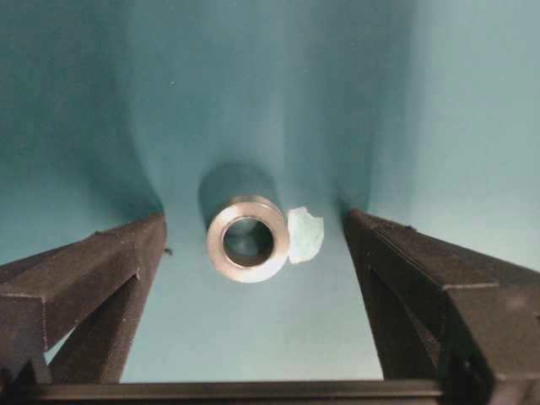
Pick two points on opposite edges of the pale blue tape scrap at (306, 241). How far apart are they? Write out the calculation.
Physical size ≈ 1.8 cm
Edges: (305, 206), (307, 260)
Size in pixels = √((307 - 305)² + (260 - 206)²) = 54 px
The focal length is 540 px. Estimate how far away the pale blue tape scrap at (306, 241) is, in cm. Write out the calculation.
Distance = focal length × physical size / size in pixels = 540 × 1.8 / 54 = 18.0 cm
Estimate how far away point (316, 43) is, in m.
0.157
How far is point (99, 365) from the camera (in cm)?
11.8
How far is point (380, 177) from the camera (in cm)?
16.6
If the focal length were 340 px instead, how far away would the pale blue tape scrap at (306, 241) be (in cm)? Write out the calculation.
Distance = focal length × physical size / size in pixels = 340 × 1.8 / 54 = 11.3 cm
